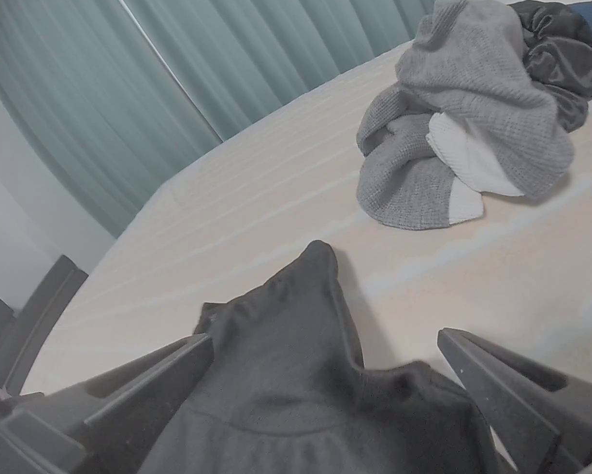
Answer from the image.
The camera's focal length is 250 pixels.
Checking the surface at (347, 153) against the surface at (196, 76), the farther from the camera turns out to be the surface at (196, 76).
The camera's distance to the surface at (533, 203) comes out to 12.8cm.
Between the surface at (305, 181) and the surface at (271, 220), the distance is 7.3cm.
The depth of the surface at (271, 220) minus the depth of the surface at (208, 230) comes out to -10.1cm.
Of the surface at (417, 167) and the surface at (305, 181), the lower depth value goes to the surface at (417, 167).
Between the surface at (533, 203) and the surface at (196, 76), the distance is 135.9cm.
